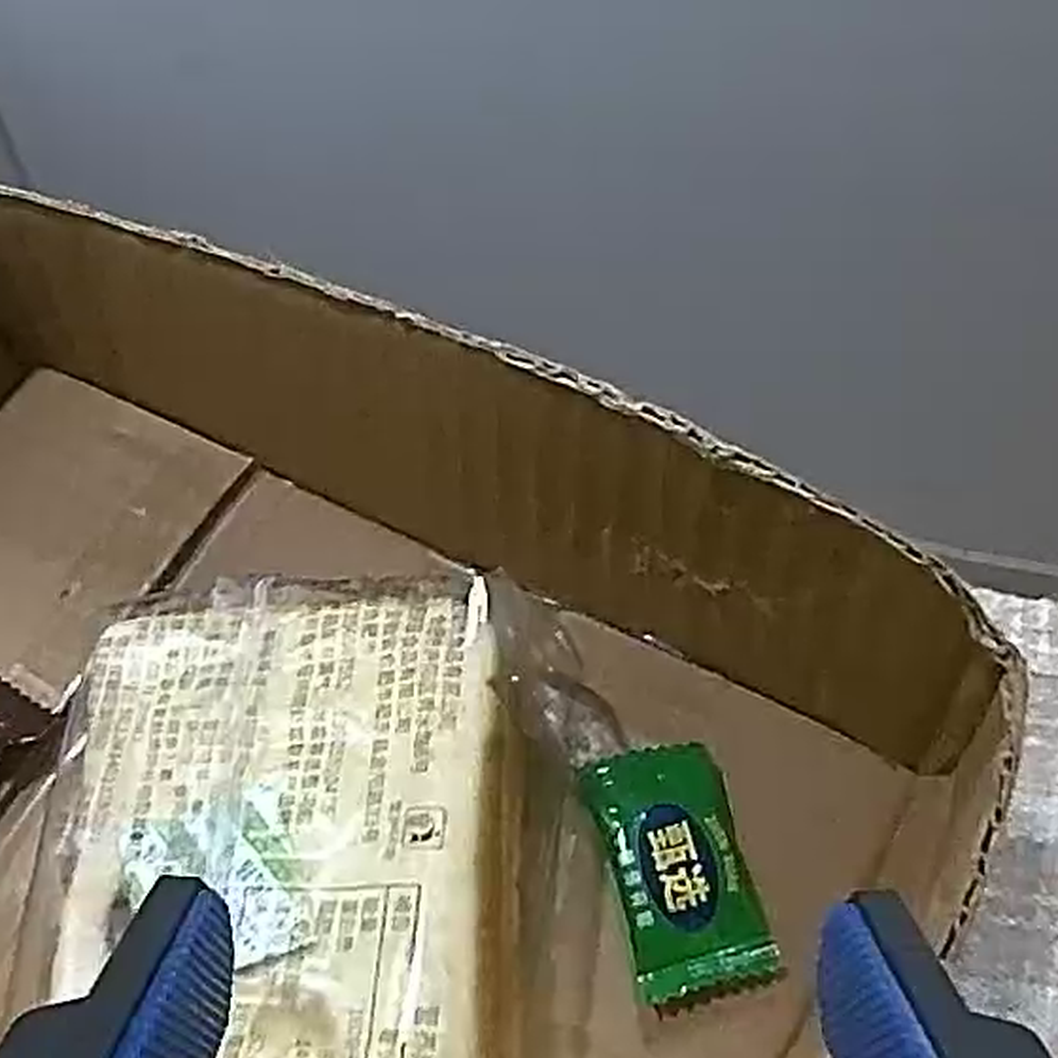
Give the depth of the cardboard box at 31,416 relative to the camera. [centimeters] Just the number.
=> 27.3
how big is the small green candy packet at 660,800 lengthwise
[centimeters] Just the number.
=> 4.6
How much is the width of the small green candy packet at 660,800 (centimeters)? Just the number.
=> 2.3
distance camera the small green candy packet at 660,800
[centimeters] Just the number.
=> 20.5
